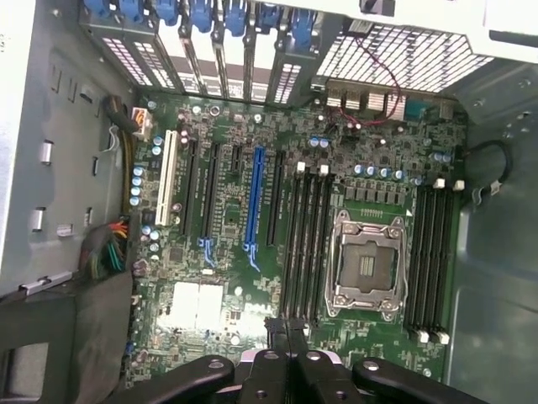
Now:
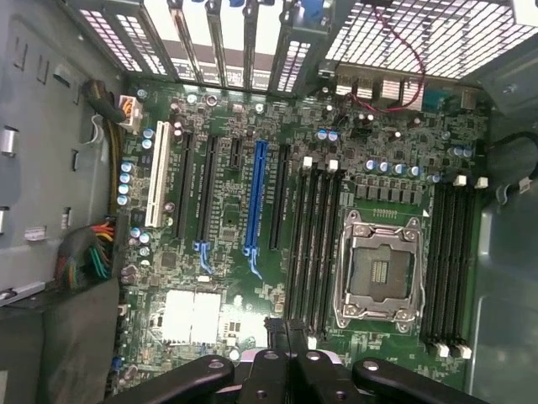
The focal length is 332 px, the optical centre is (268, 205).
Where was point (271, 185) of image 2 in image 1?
[269, 187]
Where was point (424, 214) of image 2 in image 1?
[408, 213]
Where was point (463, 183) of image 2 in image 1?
[442, 185]
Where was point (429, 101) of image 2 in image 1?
[411, 111]
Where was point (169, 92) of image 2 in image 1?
[176, 103]
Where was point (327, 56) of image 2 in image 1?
[318, 73]
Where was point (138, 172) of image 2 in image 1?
[148, 175]
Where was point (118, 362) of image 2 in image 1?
[130, 347]
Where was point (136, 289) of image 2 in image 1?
[147, 281]
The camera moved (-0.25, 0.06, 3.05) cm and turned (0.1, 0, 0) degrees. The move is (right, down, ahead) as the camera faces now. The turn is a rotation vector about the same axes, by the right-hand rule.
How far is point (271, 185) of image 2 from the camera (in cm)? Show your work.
Match in image 1: (269, 187)
Lens distortion: small
With the camera's turn undone = (269, 187) rotated by (-0.1, 0, 0) degrees = (269, 188)
Disparity in y = 188 − 185 = 3 px, too small to triangulate
Depth ≈ 28.6 cm
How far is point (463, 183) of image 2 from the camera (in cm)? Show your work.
Match in image 1: (442, 185)
Lens distortion: small
With the camera's turn undone = (442, 185) rotated by (-0.1, 0, 0) degrees = (442, 186)
Disparity in x = 442 − 463 = -21 px
Pixels from centre = 442 − 268 = 174 px
Depth = (focal length × move right − pixels from centre × move ahead) / disparity = (332 × (-0.25) − 174 × 3.05) / (-21) = (-83 − 530.7) / (-21) = -613.7 / (-21) = 29.2 cm
